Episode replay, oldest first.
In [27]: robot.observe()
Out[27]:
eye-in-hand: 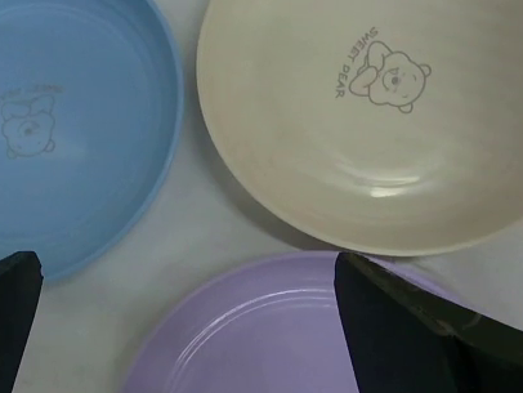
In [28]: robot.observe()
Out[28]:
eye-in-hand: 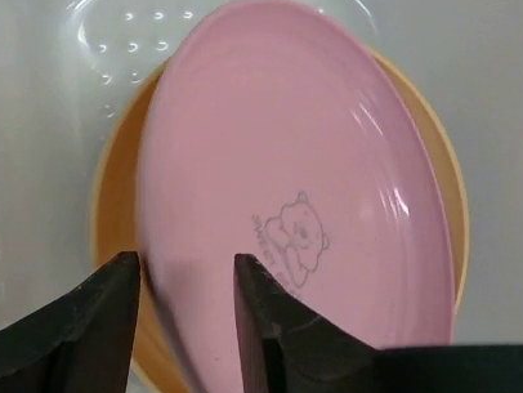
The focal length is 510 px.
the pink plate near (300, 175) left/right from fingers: 4.5 cm to the right
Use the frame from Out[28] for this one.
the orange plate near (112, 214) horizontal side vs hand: left
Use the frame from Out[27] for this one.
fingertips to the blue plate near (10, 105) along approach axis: 15.8 cm
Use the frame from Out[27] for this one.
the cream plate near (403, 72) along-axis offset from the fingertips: 14.7 cm
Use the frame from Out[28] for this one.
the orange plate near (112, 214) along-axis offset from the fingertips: 5.3 cm
